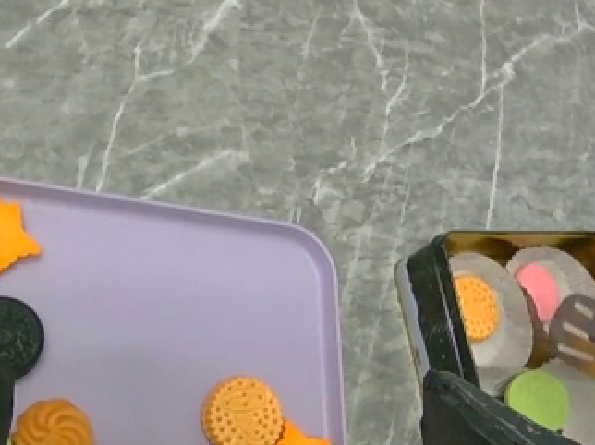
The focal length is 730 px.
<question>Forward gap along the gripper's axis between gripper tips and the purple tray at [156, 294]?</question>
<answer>19.4cm.</answer>
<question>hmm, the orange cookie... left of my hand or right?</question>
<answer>Right.</answer>
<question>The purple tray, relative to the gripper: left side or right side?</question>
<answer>Left.</answer>
